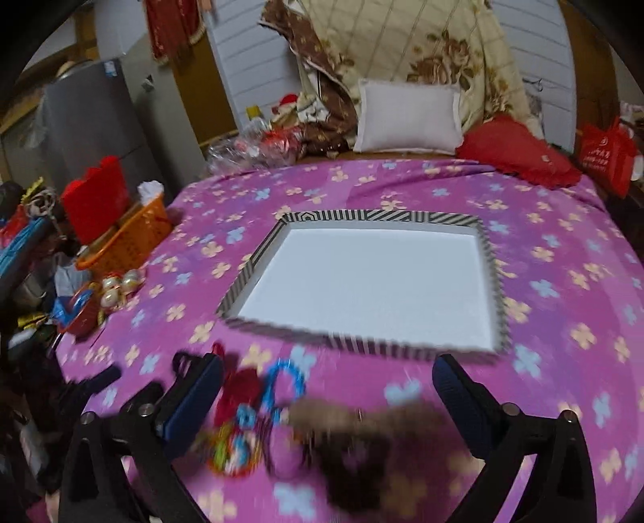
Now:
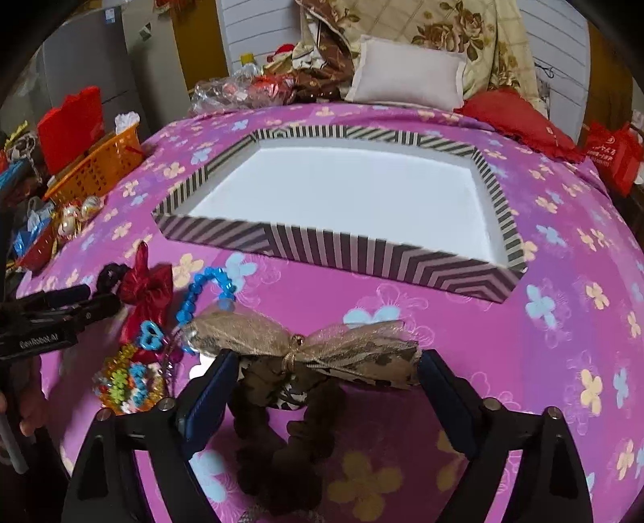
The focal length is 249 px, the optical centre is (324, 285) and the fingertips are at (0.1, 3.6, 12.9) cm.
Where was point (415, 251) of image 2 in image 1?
[431, 350]
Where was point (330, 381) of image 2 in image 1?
[380, 436]
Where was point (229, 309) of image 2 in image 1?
[303, 393]
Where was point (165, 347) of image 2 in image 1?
[259, 423]
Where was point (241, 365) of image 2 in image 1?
[324, 433]
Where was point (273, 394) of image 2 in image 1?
[345, 447]
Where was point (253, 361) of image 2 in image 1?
[332, 431]
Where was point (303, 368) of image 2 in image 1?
[363, 432]
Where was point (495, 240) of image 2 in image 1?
[492, 318]
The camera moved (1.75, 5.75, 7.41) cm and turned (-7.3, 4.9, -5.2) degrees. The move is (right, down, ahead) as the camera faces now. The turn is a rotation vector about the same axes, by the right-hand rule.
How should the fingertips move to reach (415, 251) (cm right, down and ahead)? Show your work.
Same point in image 1: (431, 350)
Lens distortion: too large to triangulate
Depth: about 14.1 cm
Right of the camera: about 5.5 cm
Down from the camera: about -2.1 cm
From the fingertips = (right, down, depth) - fingertips = (5.5, -2.1, 14.1) - (0.1, 3.6, 12.9) = (5.4, -5.7, 1.2) cm
If I closed now, would that point be between the fingertips? no
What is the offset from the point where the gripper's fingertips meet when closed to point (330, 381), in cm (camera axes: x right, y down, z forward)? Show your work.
Same point in image 1: (380, 436)
Lens distortion: too large to triangulate
Depth: about 11.7 cm
Right of the camera: about 0.3 cm
Down from the camera: about 4.8 cm
From the fingertips = (right, down, depth) - fingertips = (0.3, 4.8, 11.7) - (0.1, 3.6, 12.9) = (0.2, 1.2, -1.2) cm
If I closed now, would that point be between the fingertips? yes
